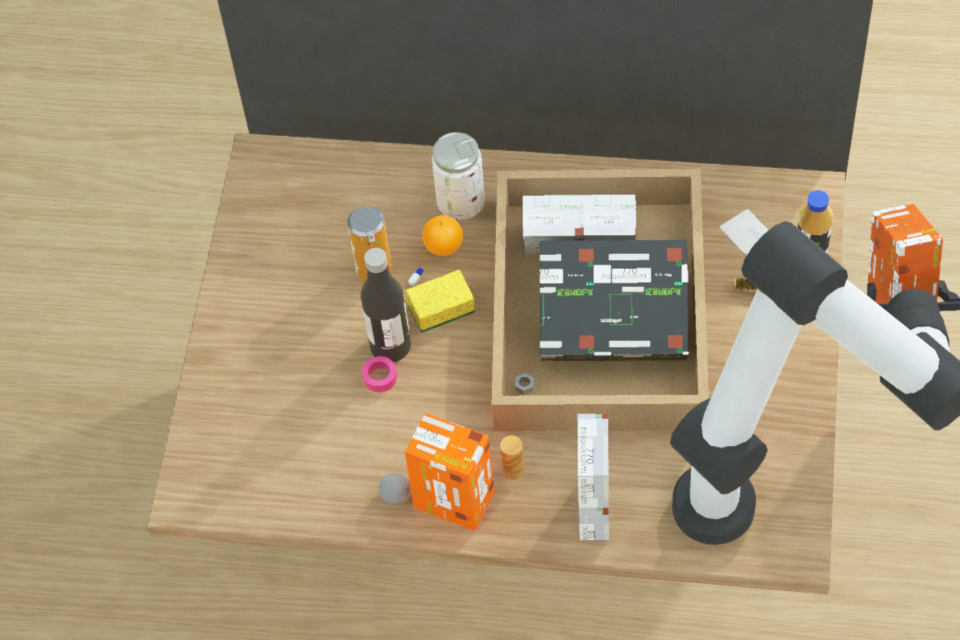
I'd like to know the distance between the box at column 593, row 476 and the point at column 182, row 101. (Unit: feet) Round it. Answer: 6
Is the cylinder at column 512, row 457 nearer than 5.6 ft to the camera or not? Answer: nope
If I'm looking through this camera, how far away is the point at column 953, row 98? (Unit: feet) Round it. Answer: 14
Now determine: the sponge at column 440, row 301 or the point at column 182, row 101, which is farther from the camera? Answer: point at column 182, row 101
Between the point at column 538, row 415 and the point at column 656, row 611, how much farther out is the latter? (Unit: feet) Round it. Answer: 2
